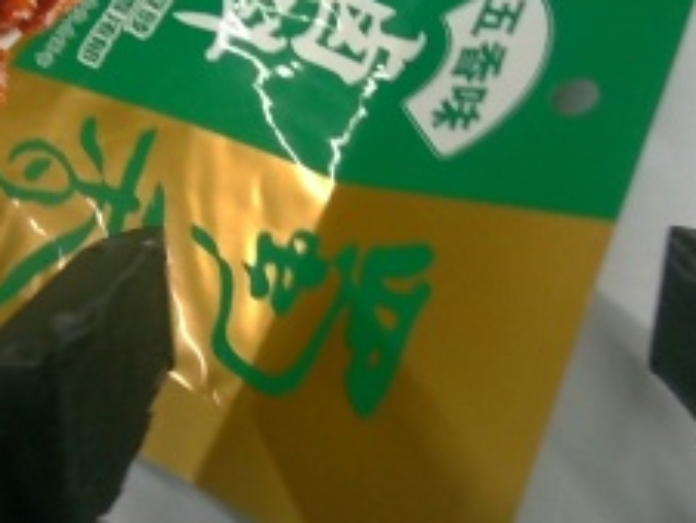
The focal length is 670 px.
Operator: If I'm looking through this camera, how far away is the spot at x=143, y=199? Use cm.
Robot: 13.1 cm or so.
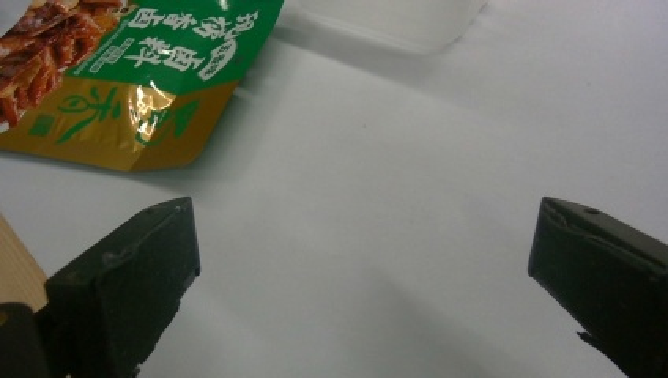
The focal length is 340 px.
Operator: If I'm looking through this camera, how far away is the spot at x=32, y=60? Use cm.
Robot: 23.4 cm or so.
